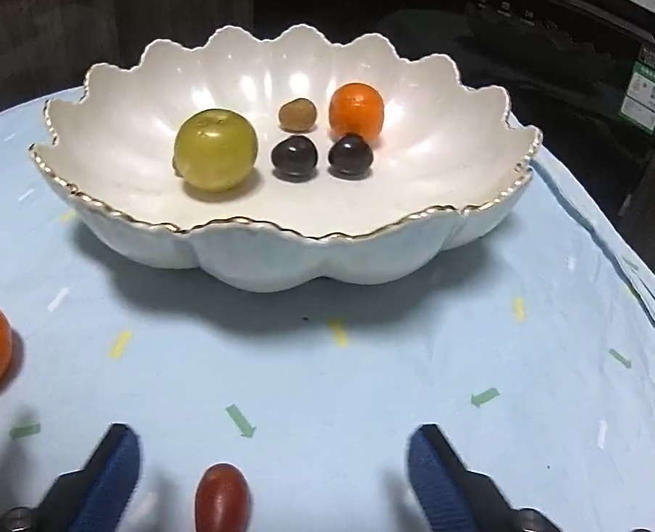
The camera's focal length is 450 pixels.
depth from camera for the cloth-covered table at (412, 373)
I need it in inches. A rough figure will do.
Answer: Close to 7in.
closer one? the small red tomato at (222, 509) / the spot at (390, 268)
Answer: Closer: the small red tomato at (222, 509)
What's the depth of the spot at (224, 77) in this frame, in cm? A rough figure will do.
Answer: Its depth is about 33cm.
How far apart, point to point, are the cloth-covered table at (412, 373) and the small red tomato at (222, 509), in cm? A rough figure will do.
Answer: Looks like 10cm.
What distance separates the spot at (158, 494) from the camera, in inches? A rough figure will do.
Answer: I'd say 5in.
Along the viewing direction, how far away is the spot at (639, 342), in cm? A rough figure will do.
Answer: It's about 21cm away.
